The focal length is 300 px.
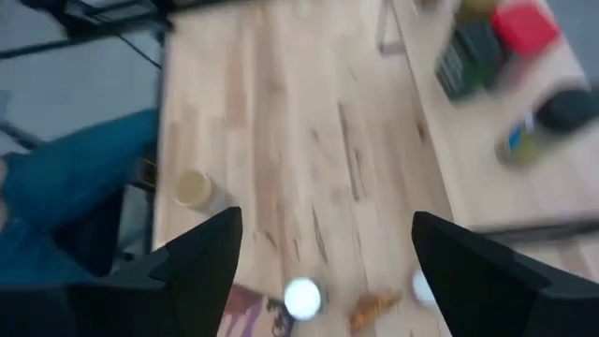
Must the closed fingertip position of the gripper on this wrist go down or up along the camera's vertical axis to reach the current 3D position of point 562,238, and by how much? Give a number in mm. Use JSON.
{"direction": "down", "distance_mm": 53}

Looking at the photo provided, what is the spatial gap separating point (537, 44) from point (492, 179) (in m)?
0.144

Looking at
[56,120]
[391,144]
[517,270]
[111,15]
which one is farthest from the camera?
[56,120]

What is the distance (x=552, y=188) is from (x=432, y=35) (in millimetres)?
246

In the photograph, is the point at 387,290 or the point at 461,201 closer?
the point at 461,201

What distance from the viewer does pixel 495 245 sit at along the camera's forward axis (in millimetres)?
78

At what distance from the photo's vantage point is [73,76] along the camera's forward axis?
1548 millimetres

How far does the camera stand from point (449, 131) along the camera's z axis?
0.371 metres

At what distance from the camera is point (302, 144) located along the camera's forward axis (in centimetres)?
56.2

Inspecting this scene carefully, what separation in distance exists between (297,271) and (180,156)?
12.53 inches

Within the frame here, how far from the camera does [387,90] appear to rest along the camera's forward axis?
22.45 inches

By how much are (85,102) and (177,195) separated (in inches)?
55.22

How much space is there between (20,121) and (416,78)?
1.944 meters

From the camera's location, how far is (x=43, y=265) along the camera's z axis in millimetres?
600

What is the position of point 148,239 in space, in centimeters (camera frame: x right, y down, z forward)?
(-27.7, 12.4, 54.8)

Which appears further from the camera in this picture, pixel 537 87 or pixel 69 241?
pixel 69 241

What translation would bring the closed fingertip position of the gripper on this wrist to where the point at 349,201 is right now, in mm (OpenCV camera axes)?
(72, 33, 403)

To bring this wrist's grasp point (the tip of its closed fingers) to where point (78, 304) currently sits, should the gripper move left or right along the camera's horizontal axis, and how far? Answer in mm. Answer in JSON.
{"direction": "left", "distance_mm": 38}

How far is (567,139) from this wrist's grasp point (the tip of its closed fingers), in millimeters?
279

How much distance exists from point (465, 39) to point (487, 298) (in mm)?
325

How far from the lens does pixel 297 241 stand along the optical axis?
50.4 centimetres

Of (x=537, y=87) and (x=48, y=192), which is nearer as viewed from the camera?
(x=537, y=87)

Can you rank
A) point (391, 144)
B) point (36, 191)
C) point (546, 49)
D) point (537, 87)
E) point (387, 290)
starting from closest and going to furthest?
point (546, 49) < point (537, 87) < point (387, 290) < point (391, 144) < point (36, 191)

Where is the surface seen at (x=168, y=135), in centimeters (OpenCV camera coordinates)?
(-27.2, -7.3, 61.8)

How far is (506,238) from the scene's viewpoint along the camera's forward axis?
32.2 cm

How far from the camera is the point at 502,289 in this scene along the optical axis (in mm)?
66

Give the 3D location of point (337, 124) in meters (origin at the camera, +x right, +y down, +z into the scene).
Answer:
(0.068, -0.087, 0.564)
